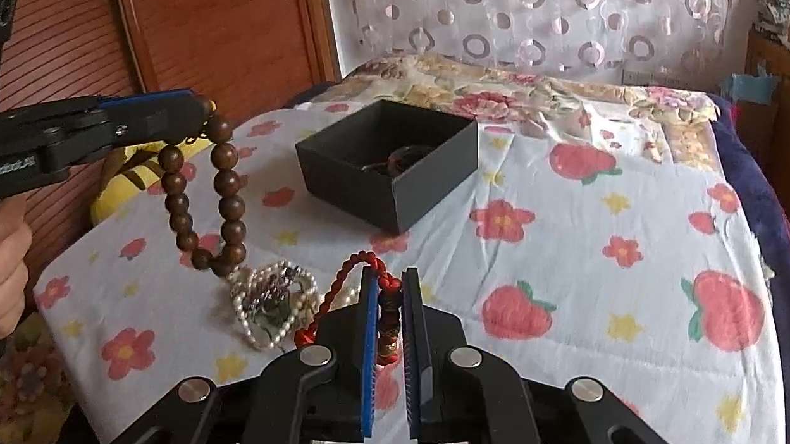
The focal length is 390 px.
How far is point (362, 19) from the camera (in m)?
2.270
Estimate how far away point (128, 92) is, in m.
0.816
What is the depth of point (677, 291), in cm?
22.4
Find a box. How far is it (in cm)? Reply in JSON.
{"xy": [403, 200], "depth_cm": 31.1}
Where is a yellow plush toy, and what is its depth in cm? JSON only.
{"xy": [133, 169], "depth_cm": 68.5}
